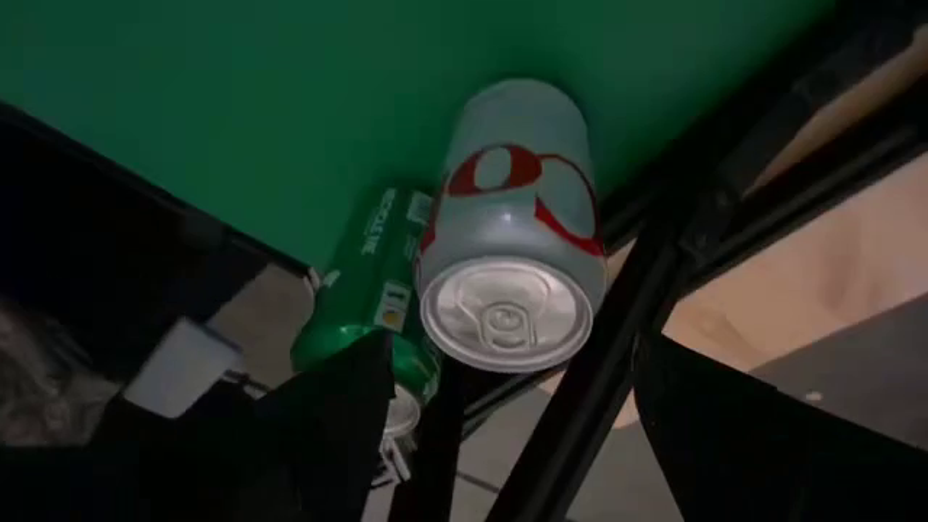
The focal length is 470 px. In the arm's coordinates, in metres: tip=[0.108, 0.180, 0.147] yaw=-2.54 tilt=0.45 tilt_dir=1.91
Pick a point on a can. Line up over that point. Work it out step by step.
Can: pixel (511, 263)
Where the gripper would land: (524, 193)
Offset right in the picture ≈ -0.002 m
Offset up in the picture ≈ -0.011 m
Picture right, in the arm's axes = (cos(yaw), sin(yaw)) = (cos(-2.54), sin(-2.54)) = (-0.824, -0.566)
Picture up, in the arm's axes = (-sin(yaw), cos(yaw)) = (0.566, -0.824)
Move = offset right · picture right + offset up · picture up = -0.002 · (-0.824, -0.566) + (-0.011) · (0.566, -0.824) = (-0.005, 0.010) m
New position = tip + move = (0.108, 0.180) + (-0.005, 0.010) = (0.103, 0.190) m
Distance to move = √((-0.005)² + 0.010²) = 0.011 m
Lined up before moving (within 0.02 m)? 0.011 < 0.02, so yes
